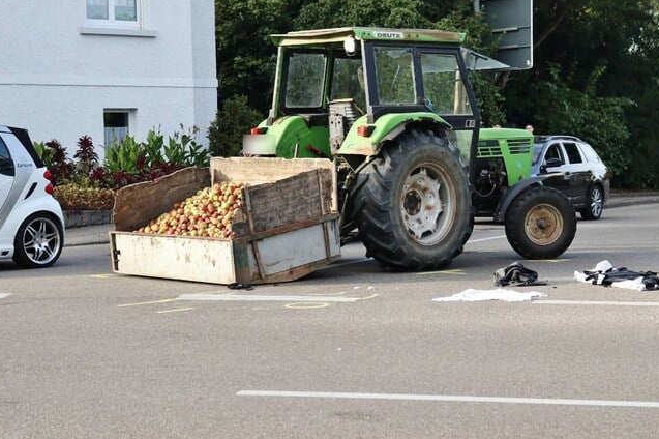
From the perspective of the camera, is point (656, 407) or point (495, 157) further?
point (495, 157)

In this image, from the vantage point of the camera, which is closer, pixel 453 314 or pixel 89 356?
pixel 89 356

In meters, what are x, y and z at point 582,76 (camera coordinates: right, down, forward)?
(6.97, -3.94, 35.24)

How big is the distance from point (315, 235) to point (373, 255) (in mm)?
851

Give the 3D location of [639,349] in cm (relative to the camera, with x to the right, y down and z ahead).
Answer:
(208, 87, 864)

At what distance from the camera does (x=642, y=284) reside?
12.0 m

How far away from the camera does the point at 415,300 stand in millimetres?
11301

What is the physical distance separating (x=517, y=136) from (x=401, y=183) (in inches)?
101

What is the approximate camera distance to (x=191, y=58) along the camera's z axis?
1023 inches

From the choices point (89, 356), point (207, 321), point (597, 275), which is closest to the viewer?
point (89, 356)

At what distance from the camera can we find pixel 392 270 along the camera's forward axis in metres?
13.7

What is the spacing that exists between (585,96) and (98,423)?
93.4 feet

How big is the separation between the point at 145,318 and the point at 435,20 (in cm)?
1986

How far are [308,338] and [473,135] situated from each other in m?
5.83

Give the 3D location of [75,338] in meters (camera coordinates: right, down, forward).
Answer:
(-1.85, 0.86, 9.46)

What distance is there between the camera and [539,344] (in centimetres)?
887

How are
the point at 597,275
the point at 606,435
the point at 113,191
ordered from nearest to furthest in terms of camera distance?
1. the point at 606,435
2. the point at 597,275
3. the point at 113,191

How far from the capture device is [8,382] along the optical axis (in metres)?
7.74

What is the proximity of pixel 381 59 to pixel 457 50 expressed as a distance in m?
1.12

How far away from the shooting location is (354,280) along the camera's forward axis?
515 inches

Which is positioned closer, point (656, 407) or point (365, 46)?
point (656, 407)

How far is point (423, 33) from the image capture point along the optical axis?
14045 millimetres

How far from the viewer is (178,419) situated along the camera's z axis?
665 centimetres
